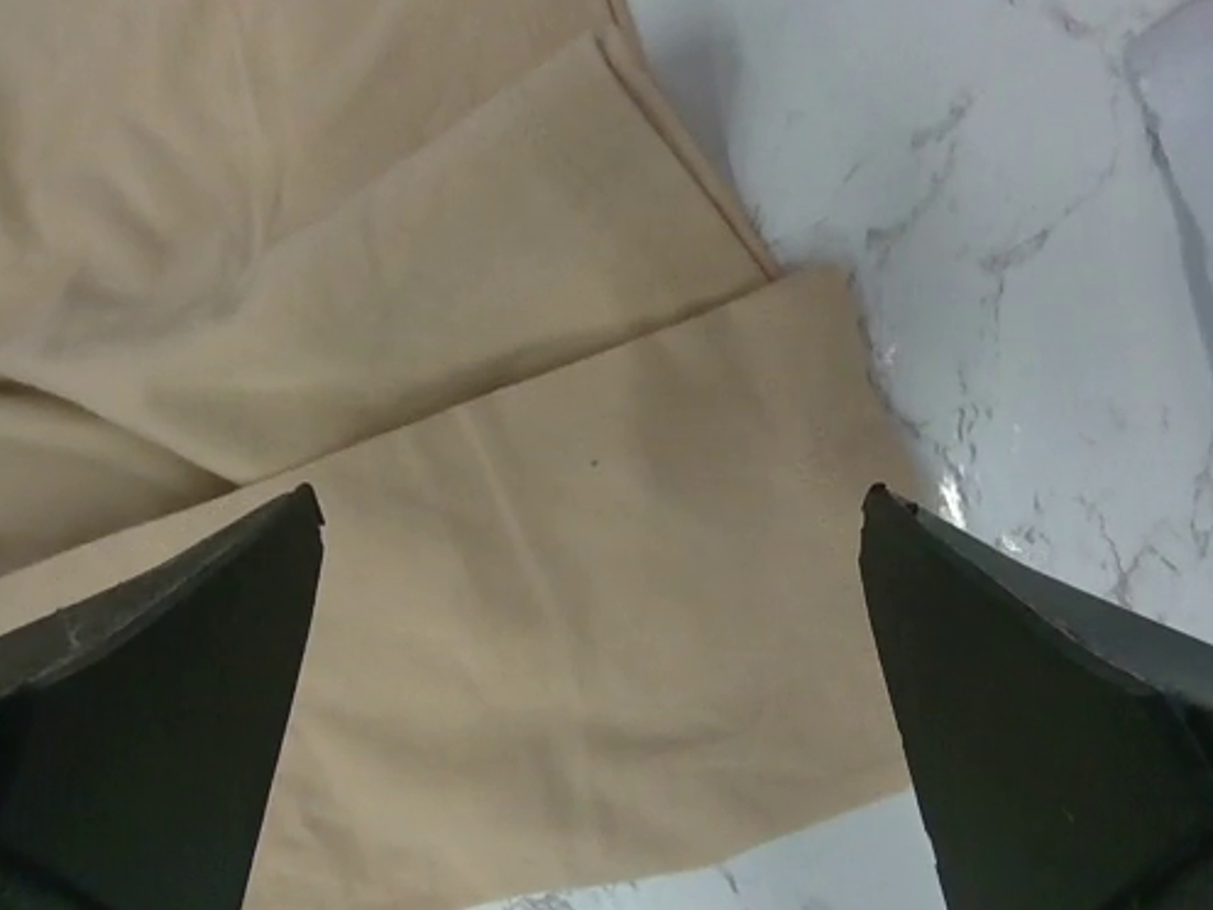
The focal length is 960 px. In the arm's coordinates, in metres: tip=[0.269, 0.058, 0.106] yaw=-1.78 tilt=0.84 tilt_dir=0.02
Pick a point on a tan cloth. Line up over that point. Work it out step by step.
Tan cloth: at (590, 661)
Spot straight below the gripper: (681, 449)
Offset right in the image ≈ -0.025 m
Offset up in the image ≈ -0.055 m
Image right, in the arm's axes = (cos(yaw), sin(yaw)) = (cos(-1.78), sin(-1.78)) = (-0.208, -0.978)
Image up, in the arm's axes = (-sin(yaw), cos(yaw)) = (0.978, -0.208)
Move = offset right × image right + offset up × image up = -0.025 × (-0.208, -0.978) + (-0.055) × (0.978, -0.208) = (-0.049, 0.036) m
New position = tip + move = (0.269, 0.058) + (-0.049, 0.036) = (0.220, 0.094) m
Length of the move = √((-0.049)² + 0.036²) = 0.061 m
Lined up before the move (within 0.02 m)? 0.061 ≥ 0.02, so no
